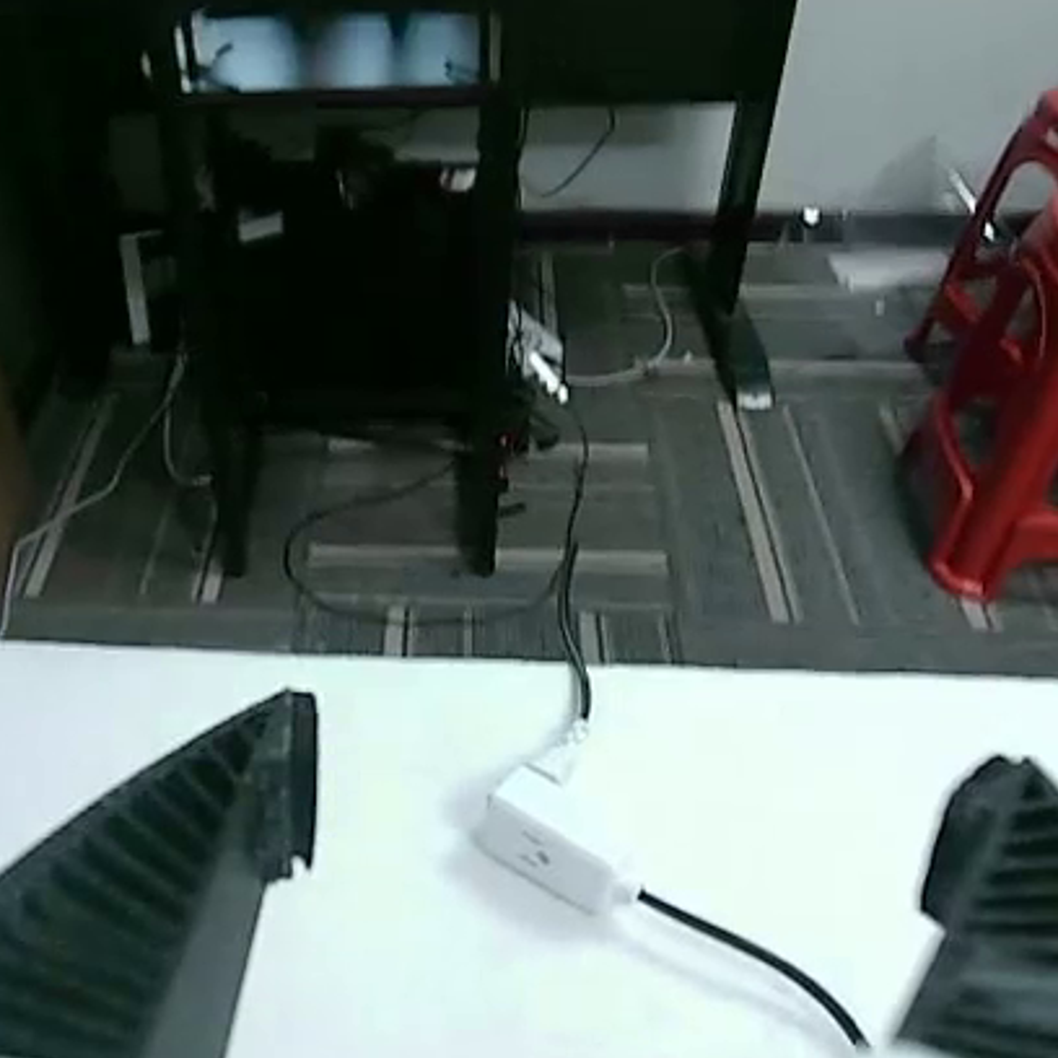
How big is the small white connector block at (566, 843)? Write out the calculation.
Physical size ≈ 5.2 cm
Edges: (490, 796), (630, 884)
Size in the image = √((630 − 490)² + (884 − 796)²) = 165 px
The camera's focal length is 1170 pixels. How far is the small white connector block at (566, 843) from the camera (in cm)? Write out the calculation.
Depth = focal length × physical size ÷ size in the image = 1170 × 5.2 ÷ 165 = 36.9 cm
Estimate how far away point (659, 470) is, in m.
1.595
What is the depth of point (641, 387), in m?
1.734
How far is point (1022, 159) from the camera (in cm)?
155.0
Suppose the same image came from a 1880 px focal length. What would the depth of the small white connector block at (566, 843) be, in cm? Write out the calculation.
Depth = focal length × physical size ÷ size in the image = 1880 × 5.2 ÷ 165 = 59.2 cm
